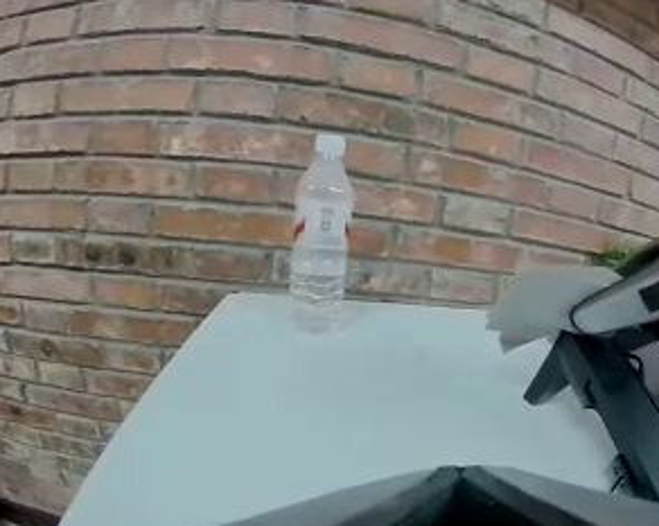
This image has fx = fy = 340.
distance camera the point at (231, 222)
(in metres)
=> 0.531 m or so.
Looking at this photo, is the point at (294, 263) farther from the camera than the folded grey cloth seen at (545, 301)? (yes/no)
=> Yes.
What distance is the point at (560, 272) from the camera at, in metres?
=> Approximately 0.220 m.
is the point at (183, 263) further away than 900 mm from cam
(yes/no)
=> No.
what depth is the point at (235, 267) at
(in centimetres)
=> 54.6 cm.
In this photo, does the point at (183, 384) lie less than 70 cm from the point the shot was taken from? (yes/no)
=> Yes.
